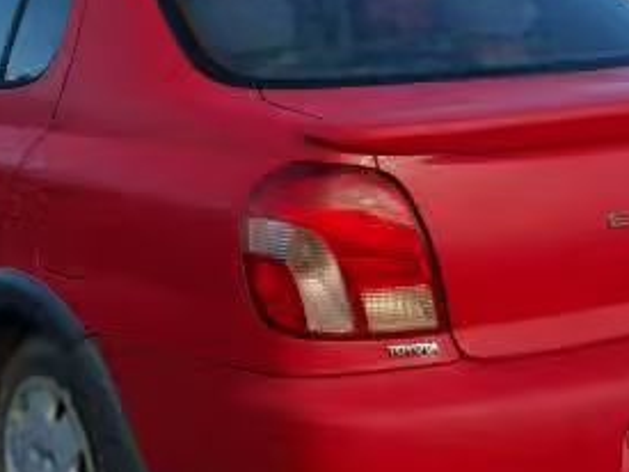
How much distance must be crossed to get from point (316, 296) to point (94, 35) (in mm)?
905

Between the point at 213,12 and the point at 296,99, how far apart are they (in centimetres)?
42

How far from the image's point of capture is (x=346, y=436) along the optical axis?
8.68 ft

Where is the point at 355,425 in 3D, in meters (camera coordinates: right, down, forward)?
(0.07, 0.33, 2.65)

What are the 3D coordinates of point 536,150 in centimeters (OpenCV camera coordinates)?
(41, -16, 281)

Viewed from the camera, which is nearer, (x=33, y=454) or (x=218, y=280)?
(x=218, y=280)

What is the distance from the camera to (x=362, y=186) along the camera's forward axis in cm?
267

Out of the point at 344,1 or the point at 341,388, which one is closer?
the point at 341,388

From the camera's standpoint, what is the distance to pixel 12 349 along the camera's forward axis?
11.5 feet

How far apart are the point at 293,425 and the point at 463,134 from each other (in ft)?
1.96

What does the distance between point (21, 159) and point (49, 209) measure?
0.60ft

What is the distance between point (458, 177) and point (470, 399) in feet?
1.31

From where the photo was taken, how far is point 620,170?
289cm

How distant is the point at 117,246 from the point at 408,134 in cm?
65

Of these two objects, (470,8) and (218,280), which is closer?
(218,280)

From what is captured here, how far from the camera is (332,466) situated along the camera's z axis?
2650 mm

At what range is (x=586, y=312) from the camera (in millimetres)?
2908

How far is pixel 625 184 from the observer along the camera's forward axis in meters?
2.90

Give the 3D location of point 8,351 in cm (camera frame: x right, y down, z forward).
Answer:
(-71, 27, 351)

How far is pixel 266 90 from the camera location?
294 cm

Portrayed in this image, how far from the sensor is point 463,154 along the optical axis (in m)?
2.75
